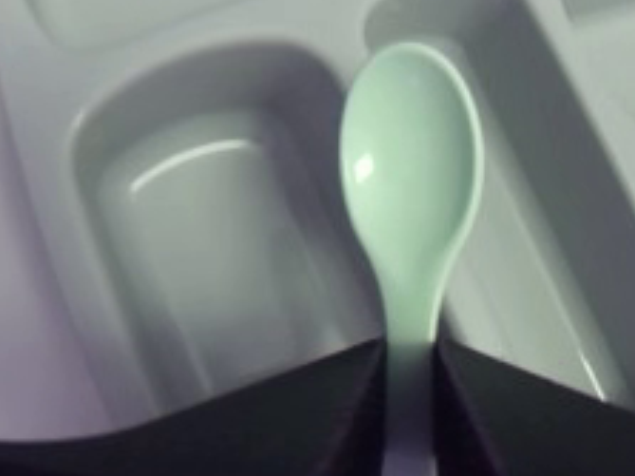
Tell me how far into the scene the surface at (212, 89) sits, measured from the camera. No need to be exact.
approximately 14 centimetres
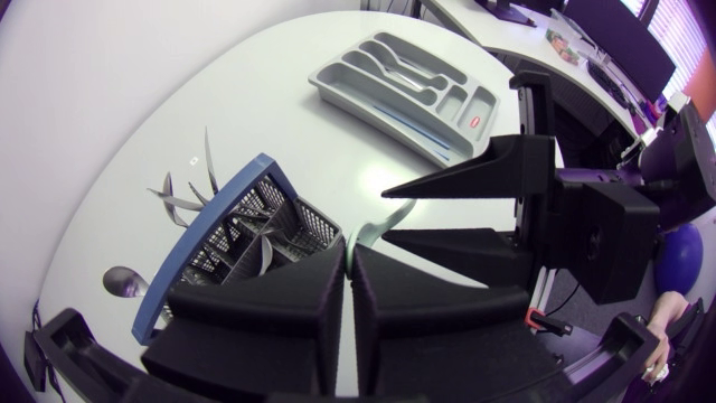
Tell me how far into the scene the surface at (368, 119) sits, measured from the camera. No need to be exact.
approximately 47 centimetres
